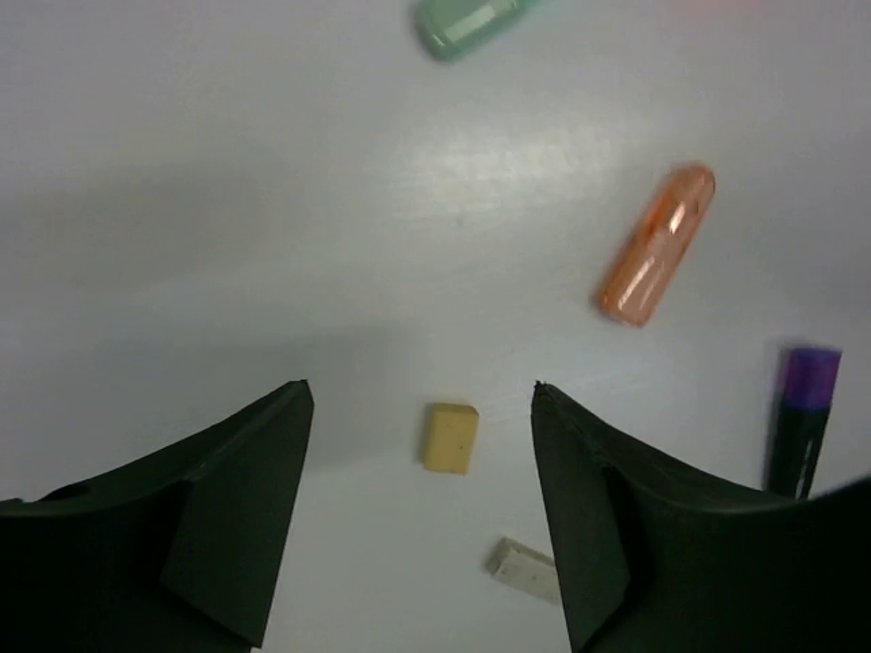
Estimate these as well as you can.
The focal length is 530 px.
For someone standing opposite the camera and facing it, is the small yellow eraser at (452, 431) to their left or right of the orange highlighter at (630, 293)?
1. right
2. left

1

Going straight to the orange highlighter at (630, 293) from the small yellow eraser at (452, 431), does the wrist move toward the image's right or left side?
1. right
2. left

1

